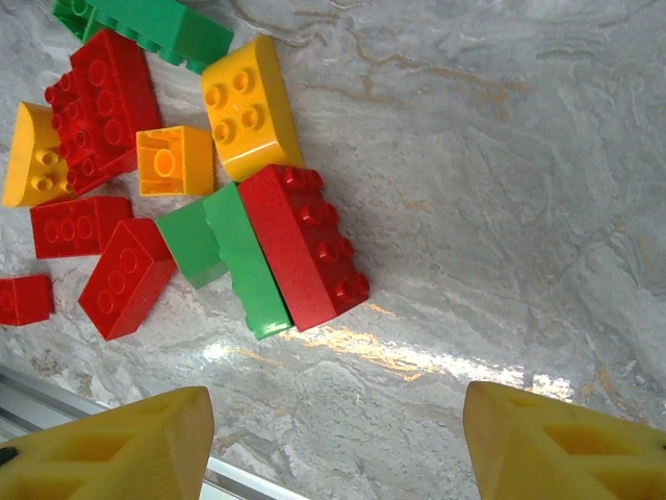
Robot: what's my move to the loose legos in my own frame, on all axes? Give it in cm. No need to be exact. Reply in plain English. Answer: Should be 1 centimeter to the left, 1 centimeter up and 7 centimeters forward.
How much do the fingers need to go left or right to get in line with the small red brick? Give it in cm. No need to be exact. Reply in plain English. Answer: 21 centimeters to the left, approximately.
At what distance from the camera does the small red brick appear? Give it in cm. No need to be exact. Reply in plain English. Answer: I'd estimate 27 centimeters.
